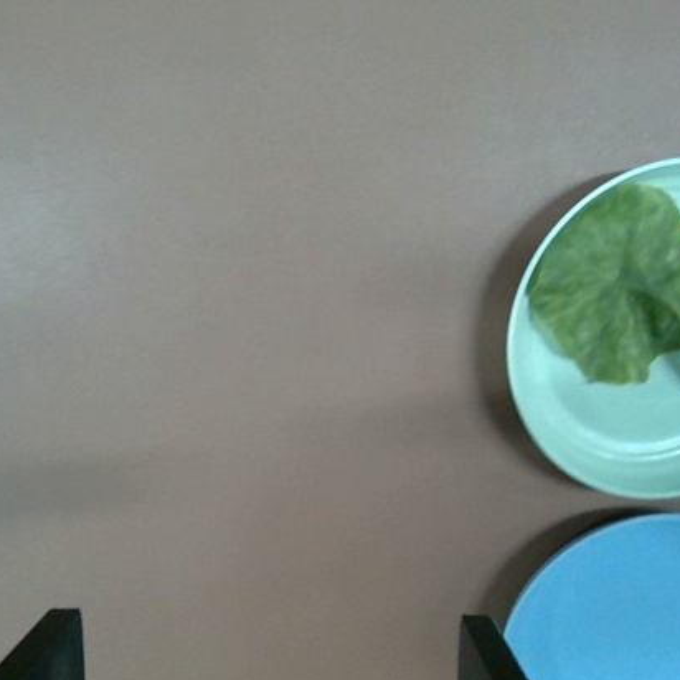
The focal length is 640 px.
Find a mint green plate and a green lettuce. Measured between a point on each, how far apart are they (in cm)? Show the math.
Mint green plate: pixel (667, 436), depth ≈ 39.5 cm
Green lettuce: pixel (624, 292), depth ≈ 37.0 cm
Gap across the image ≈ 9.3 cm
Depth gap = 39.5 - 37.0 = 2.5 cm
Straight-line distance = √(gap across the image² + depth gap²) = √(9.3² + 2.5²) = 9.6 cm
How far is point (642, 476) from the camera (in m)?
0.39
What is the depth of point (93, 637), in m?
0.42
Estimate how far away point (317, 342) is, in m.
0.39
